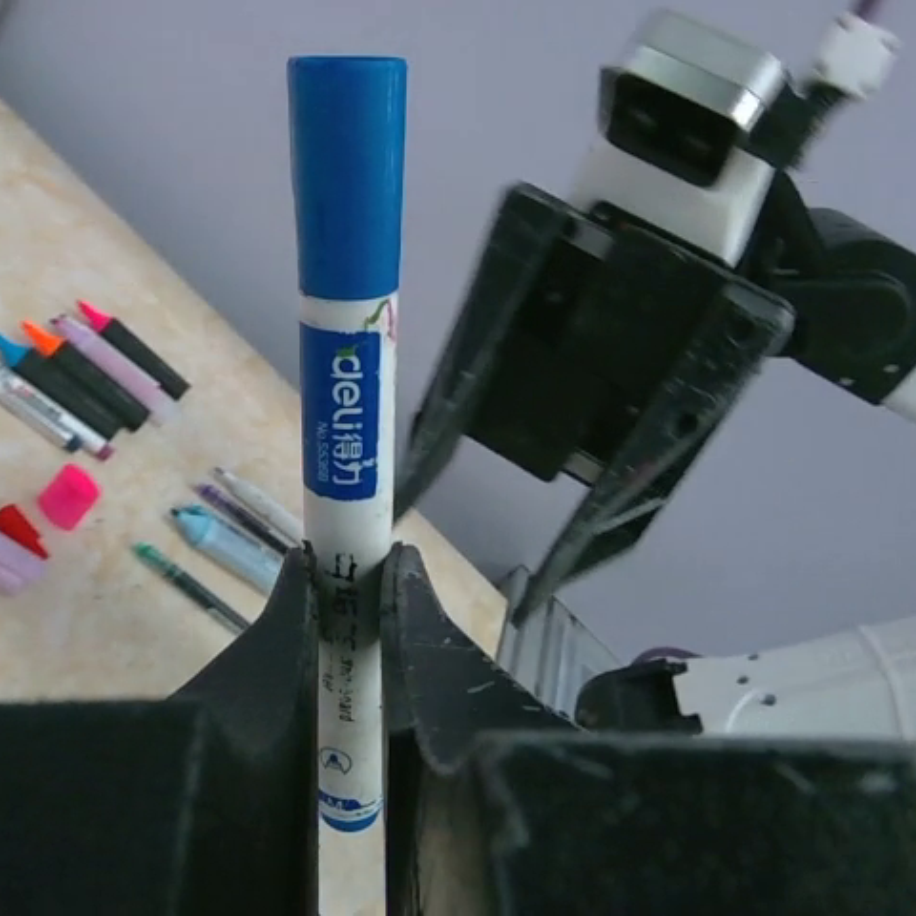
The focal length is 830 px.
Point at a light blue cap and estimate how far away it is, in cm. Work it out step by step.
Position in the image: (348, 90)
Edge pixels: (347, 58), (347, 298)
Apparent size = 298 - 58 = 240 px
Real size ≈ 3.0 cm
Distance from the camera = focal length * real size / apparent size = 830 * 3.0 / 240 = 10.4 cm
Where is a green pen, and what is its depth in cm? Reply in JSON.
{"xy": [174, 573], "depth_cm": 48.8}
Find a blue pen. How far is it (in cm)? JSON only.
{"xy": [33, 367], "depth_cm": 50.5}
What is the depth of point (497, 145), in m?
0.693
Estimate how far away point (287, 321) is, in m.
0.796
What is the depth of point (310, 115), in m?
0.104
